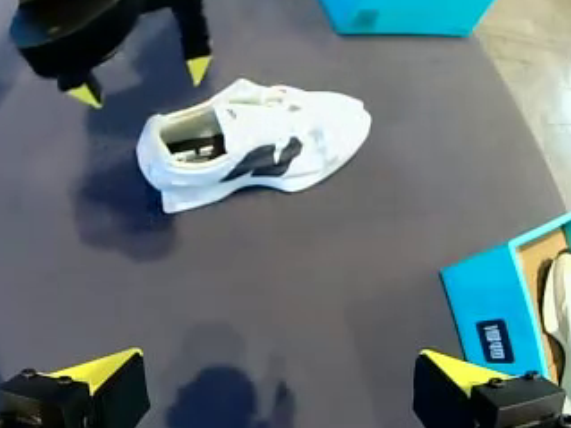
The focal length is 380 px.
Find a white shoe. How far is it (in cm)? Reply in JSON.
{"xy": [258, 147], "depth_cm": 38.3}
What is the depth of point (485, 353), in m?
0.394
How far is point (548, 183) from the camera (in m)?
0.563
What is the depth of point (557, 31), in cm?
218.0
